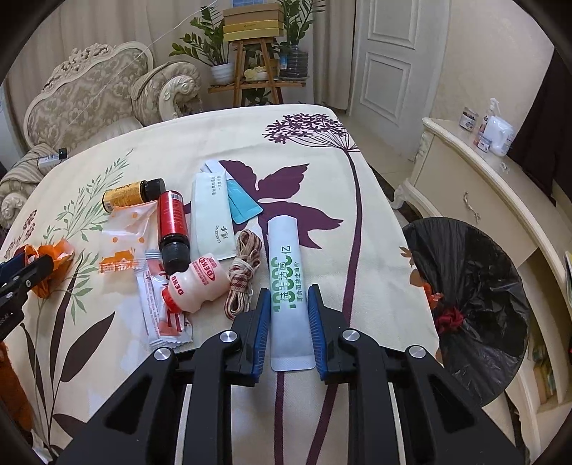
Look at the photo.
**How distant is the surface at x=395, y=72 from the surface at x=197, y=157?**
171.5 cm.

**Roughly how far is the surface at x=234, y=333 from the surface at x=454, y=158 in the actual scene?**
90.9 cm.

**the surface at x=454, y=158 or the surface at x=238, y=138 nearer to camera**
The surface at x=238, y=138.

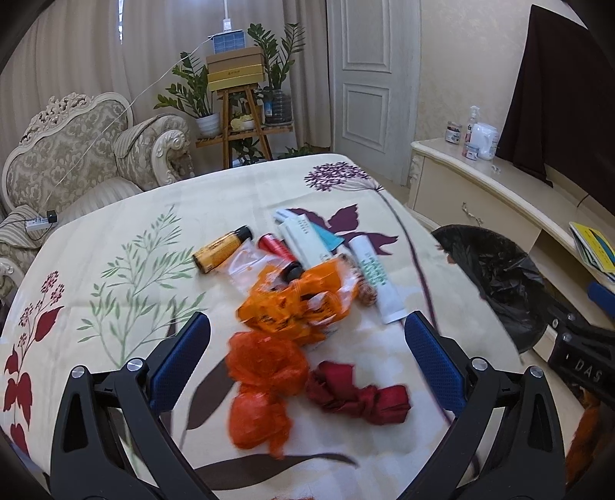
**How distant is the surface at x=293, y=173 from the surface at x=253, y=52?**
100.0 cm.

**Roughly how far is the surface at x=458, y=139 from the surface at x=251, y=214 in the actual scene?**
114.0 cm.

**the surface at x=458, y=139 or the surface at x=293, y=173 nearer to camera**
The surface at x=293, y=173.

